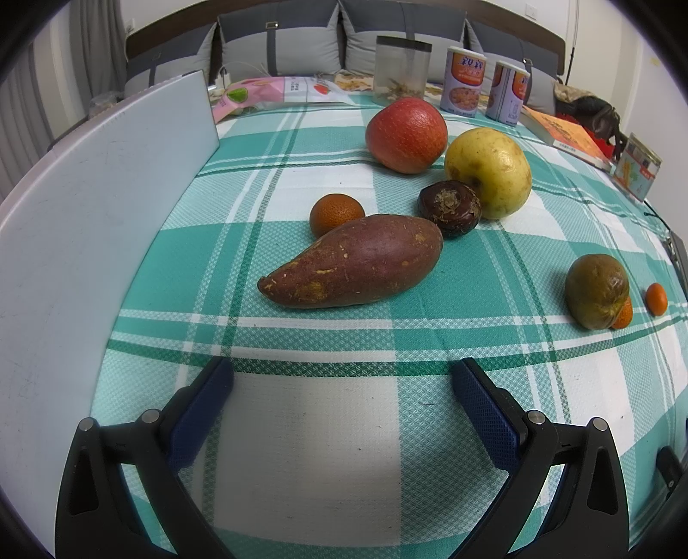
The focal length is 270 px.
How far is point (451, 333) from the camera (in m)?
0.120
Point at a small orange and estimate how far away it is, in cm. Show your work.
Position in the image: (333, 210)
Endpoints: (309, 222), (356, 200)
Span in the image = √((356 − 309)² + (222 − 200)²) = 52 px
Physical span ≈ 2.8 cm
Distance from the camera = focal length × physical span ÷ span in the image = 270 × 2.8 ÷ 52 = 14.5 cm
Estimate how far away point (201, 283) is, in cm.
14.0
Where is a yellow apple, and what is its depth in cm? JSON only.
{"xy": [483, 158], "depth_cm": 13.7}
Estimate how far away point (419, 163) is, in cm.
18.3
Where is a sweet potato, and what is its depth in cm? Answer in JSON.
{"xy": [369, 259], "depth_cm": 11.1}
